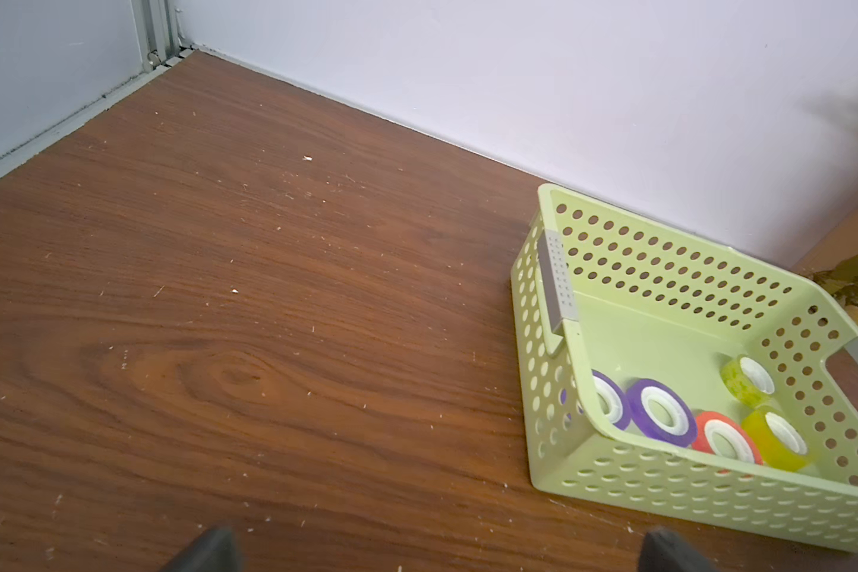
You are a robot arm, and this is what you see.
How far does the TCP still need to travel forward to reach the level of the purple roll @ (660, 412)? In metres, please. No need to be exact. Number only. 0.18
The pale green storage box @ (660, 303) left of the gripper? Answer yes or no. No
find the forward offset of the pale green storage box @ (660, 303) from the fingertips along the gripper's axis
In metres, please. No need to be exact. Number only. 0.29
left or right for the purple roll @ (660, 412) right
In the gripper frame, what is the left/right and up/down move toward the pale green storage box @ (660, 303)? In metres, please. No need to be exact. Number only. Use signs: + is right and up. (0.22, -0.09)
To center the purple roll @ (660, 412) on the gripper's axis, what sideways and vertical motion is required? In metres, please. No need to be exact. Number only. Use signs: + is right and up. (0.17, -0.12)
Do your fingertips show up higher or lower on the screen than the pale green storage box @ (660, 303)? Lower
